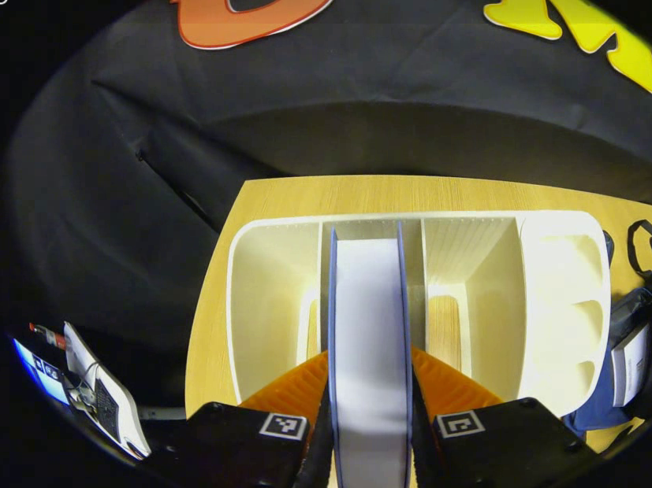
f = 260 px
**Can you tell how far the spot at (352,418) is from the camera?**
8.3 cm

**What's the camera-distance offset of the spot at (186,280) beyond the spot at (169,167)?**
19.3 cm

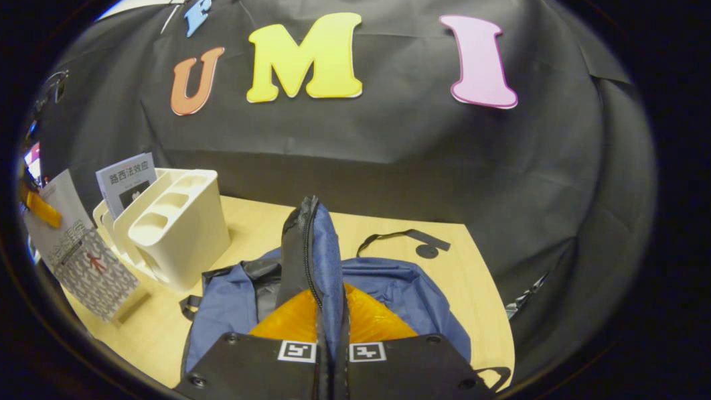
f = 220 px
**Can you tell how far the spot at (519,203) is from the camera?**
49.7 cm

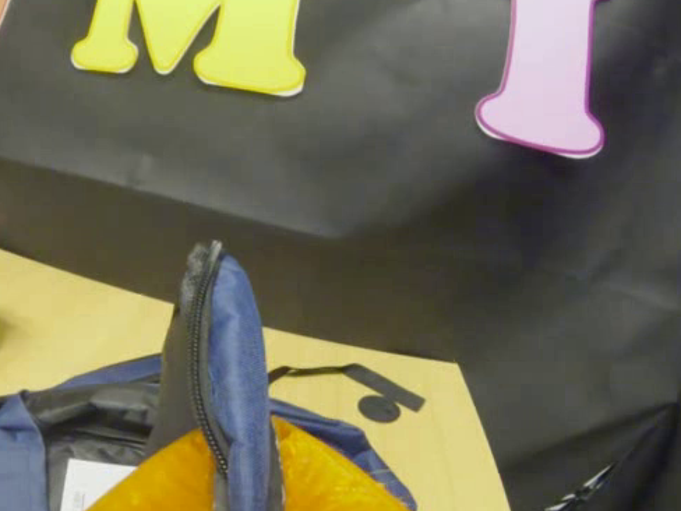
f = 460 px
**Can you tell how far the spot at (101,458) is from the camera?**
33.3 cm

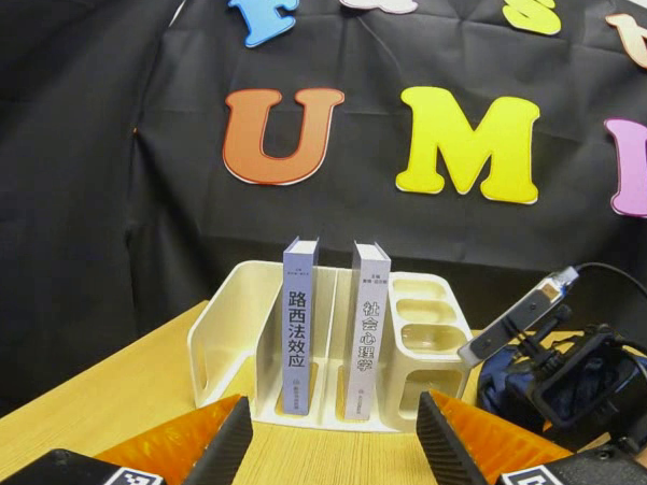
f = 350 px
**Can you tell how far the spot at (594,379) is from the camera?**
18.3 cm

